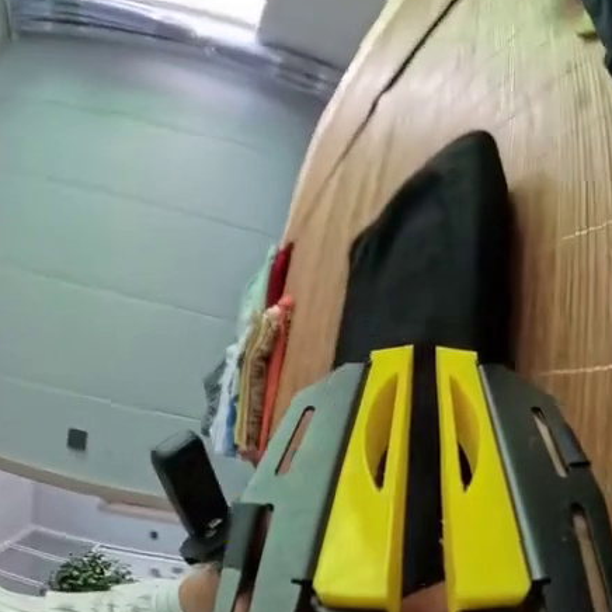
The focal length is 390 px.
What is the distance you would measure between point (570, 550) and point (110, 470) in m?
2.699

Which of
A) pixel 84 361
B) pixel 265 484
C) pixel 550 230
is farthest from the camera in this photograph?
pixel 84 361

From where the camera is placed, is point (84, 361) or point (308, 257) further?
point (84, 361)

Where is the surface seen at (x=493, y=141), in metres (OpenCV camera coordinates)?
(0.127, -0.126, 0.254)

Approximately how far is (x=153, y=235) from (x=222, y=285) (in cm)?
58.0

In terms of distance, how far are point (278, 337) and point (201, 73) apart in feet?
8.943

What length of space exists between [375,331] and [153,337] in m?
2.397

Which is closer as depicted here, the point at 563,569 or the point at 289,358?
the point at 563,569

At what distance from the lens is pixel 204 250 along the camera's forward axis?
2.666m

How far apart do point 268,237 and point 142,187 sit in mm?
957

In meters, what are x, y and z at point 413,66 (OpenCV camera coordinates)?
(0.172, -0.464, 0.673)

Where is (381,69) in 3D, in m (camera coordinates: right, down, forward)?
(0.160, -0.644, 0.972)

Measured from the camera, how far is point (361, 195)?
2.399 ft

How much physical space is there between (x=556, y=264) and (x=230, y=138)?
3021 mm

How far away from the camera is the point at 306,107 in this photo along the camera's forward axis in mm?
3061

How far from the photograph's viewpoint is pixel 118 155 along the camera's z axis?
8.691 feet

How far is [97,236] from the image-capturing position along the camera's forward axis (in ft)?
8.255

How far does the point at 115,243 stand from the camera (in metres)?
2.538

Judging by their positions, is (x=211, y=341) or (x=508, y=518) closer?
(x=508, y=518)

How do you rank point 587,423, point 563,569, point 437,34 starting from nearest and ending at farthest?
1. point 563,569
2. point 587,423
3. point 437,34

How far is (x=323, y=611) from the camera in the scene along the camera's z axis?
55 millimetres

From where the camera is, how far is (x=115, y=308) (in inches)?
96.90

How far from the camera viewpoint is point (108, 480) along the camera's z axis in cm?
221.0
